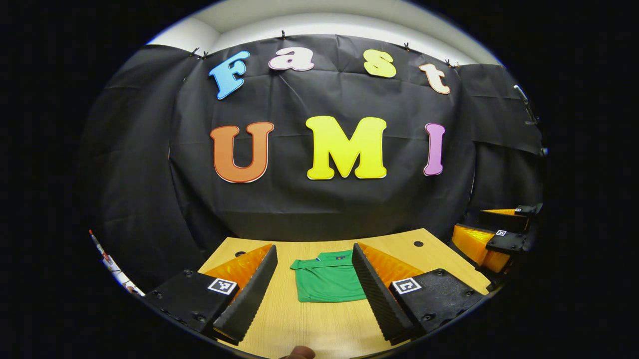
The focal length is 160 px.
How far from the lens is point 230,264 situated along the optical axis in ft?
0.314

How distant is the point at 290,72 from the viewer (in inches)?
21.81

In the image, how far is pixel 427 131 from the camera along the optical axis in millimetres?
585

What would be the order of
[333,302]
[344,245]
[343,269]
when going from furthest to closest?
[344,245], [343,269], [333,302]

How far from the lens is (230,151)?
605 mm

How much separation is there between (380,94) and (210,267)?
1.149 metres

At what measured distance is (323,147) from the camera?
60.5 cm

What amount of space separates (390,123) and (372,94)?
16.7 centimetres

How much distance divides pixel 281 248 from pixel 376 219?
0.457 m

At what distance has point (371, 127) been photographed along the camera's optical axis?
23.27 inches

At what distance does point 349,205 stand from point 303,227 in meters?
0.226

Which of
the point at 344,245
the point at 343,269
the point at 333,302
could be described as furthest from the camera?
the point at 344,245

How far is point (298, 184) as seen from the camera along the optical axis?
62.8 centimetres

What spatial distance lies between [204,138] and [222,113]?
158mm

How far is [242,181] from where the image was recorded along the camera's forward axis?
62.1 cm

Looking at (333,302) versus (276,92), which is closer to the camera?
(333,302)

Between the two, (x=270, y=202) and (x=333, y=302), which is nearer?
(x=333, y=302)

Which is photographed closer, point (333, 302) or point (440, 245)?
point (333, 302)

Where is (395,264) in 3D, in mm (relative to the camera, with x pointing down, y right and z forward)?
(71, 59, 96)

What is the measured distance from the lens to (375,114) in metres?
0.580

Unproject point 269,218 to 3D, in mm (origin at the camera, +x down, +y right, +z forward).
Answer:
(177, -209, 655)

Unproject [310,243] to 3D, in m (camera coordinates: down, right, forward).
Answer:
(0.324, -0.034, 0.699)

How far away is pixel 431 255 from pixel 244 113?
111.3 centimetres
